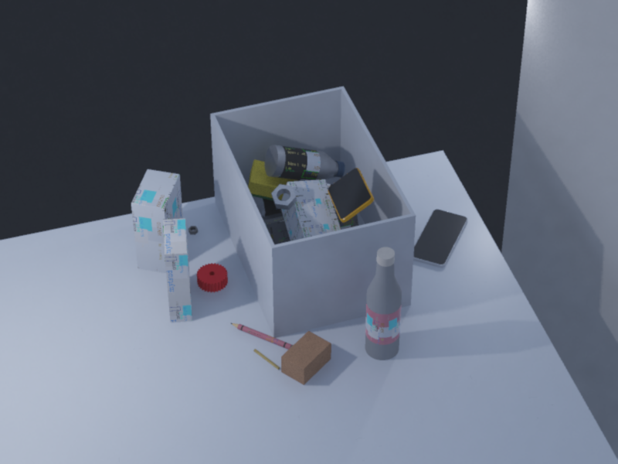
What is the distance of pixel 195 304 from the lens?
119.32 inches

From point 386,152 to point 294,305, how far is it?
1.81 meters

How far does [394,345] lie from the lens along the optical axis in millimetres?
2914

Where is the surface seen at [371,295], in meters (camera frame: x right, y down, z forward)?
(0.106, 0.107, 2.841)

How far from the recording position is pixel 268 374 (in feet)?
9.53

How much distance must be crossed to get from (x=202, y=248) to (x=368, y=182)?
1.111ft

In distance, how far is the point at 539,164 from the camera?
328.6 cm

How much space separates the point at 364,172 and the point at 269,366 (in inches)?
16.90

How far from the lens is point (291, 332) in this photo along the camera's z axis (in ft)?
9.76

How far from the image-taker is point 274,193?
9.778ft

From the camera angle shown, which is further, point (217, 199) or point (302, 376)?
point (217, 199)

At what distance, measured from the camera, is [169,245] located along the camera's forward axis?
2.90 meters

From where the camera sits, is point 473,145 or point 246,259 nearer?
point 246,259

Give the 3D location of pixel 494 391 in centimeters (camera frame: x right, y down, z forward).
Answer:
(32.0, 27.5, 287.5)

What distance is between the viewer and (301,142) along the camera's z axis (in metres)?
3.19

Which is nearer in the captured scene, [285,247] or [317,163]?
[285,247]

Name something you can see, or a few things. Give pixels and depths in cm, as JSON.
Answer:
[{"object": "phone", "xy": [439, 238], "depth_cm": 314.5}]

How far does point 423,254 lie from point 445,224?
0.09 m
